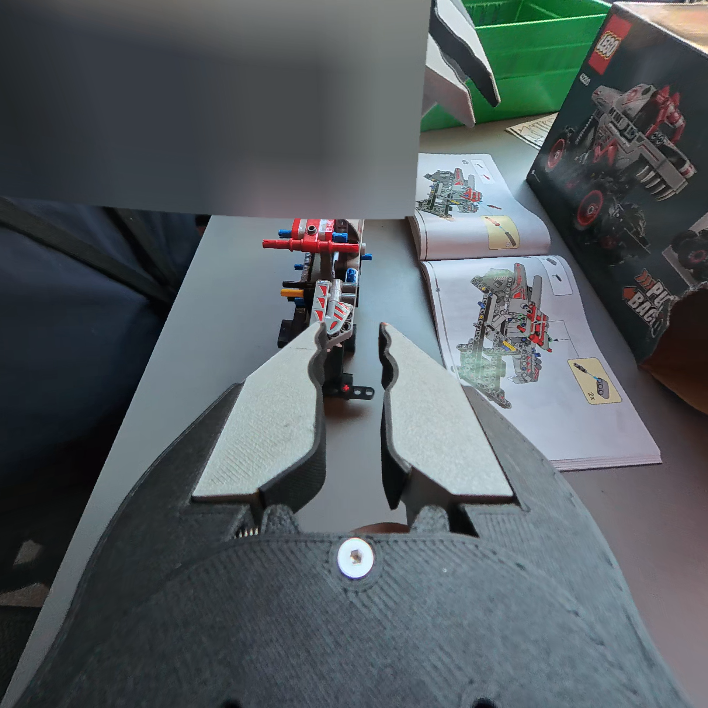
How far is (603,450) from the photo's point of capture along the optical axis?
0.198 meters

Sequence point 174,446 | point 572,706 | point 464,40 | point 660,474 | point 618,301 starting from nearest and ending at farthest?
point 572,706
point 174,446
point 660,474
point 618,301
point 464,40

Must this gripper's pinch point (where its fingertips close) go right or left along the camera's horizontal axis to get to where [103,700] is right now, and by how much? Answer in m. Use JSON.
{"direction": "left", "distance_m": 0.030}

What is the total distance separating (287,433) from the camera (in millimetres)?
78

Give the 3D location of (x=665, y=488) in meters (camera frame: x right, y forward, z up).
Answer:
(0.196, 0.187, -0.084)

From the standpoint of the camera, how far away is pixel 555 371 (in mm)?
228

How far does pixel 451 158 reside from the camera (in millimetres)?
383

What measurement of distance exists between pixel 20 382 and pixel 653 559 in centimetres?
39.5

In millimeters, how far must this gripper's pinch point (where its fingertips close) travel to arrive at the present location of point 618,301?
241

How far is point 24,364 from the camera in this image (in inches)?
7.47

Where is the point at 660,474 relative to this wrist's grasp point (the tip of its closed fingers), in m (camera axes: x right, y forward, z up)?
(0.198, 0.039, -0.091)

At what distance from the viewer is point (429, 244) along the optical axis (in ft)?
0.912

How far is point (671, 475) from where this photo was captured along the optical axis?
0.627 ft

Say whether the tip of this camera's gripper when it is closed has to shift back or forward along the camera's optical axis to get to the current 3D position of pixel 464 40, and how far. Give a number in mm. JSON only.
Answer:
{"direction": "forward", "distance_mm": 114}

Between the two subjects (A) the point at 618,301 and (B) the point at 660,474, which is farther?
(A) the point at 618,301

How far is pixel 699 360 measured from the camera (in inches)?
9.12

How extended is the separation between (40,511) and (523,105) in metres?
0.720

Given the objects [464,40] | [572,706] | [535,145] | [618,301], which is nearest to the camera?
[572,706]

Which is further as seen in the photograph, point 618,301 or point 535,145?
point 535,145

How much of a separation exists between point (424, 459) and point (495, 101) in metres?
0.361

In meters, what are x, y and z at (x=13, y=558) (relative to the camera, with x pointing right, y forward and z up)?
(-0.464, 0.405, -0.279)

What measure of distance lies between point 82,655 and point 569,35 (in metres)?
0.618

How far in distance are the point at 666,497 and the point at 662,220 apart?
187mm

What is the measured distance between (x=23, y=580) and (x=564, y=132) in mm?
897

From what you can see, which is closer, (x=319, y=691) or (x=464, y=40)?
(x=319, y=691)

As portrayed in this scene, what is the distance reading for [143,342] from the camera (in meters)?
0.262

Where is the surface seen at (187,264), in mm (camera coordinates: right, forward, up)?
(-174, 309, 93)
